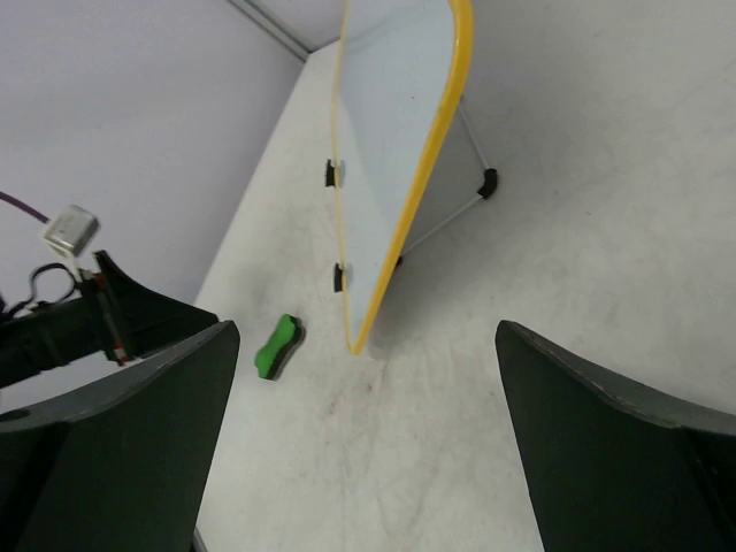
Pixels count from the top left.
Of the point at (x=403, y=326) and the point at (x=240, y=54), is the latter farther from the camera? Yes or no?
Yes

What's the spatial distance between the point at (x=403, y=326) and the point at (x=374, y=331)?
0.036 m

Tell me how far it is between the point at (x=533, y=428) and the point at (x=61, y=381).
0.824 m

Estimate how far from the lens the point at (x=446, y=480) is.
0.296 m

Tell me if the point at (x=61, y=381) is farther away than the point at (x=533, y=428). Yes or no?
Yes

